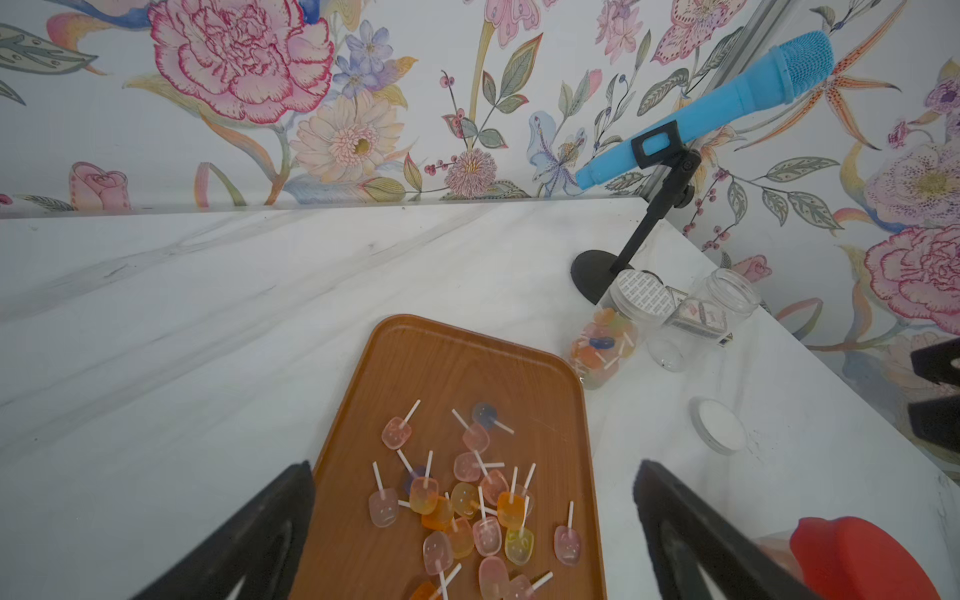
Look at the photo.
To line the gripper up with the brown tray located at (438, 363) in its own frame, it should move 1.4 in left and 4.8 in down.
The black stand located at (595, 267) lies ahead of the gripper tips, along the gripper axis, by 15.1 in.
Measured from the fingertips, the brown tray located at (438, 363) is 9.5 in away.
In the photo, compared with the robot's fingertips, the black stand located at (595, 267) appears higher.
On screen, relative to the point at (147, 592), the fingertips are higher.
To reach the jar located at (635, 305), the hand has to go right.
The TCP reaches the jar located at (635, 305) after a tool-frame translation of 5.3 in right, 1.9 in down and 7.3 in forward.
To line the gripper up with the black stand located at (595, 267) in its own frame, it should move 6.8 in right and 3.9 in down.
